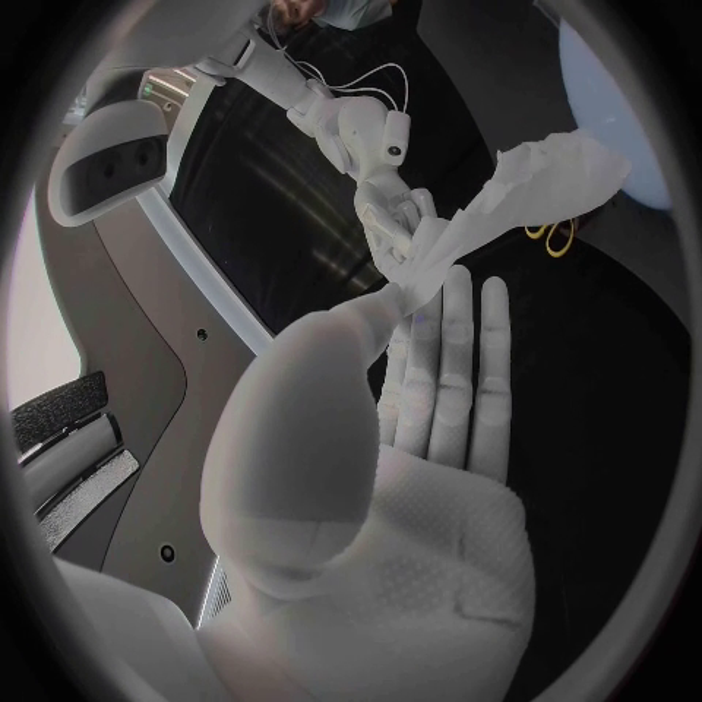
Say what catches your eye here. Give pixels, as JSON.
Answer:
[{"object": "mask", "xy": [505, 205]}]

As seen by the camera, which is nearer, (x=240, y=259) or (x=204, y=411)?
(x=204, y=411)

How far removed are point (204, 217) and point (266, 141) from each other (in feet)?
2.132

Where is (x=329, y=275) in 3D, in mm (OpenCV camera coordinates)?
(-155, -383, 1214)

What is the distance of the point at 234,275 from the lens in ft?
4.160

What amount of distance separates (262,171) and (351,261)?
71.1 cm

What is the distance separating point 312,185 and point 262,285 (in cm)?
64.3

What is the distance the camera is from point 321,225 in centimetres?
107.1

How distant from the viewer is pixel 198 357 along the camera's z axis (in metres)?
0.945

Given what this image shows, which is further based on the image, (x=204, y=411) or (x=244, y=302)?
(x=244, y=302)

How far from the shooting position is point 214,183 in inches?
37.84

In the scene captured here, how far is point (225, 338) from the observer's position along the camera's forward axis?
1120 mm

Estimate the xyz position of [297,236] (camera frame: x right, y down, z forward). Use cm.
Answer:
(-34.5, -56.3, 110.9)

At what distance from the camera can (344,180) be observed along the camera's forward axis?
0.936 meters

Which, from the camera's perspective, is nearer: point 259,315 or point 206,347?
point 206,347

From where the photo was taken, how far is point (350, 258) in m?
1.151

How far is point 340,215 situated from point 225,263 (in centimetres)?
88.4

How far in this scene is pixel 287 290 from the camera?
1.282m
